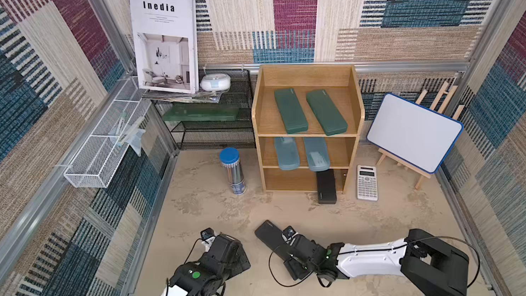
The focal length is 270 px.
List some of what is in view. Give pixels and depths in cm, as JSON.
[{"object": "black wire rack", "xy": [188, 135], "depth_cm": 120.2}, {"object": "wooden easel", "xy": [420, 174], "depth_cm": 103.2}, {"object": "white wire basket", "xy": [95, 161], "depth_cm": 72.2}, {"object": "white round device", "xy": [213, 82], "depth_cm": 88.7}, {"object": "blue-lid metal canister", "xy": [229, 156], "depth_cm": 93.5}, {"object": "wooden three-tier shelf", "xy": [308, 119], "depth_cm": 85.3}]
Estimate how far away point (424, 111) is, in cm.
94.8
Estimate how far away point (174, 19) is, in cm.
77.2
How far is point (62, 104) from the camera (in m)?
0.674
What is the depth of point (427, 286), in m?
0.468
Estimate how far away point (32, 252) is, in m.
0.590
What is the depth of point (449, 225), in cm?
97.5
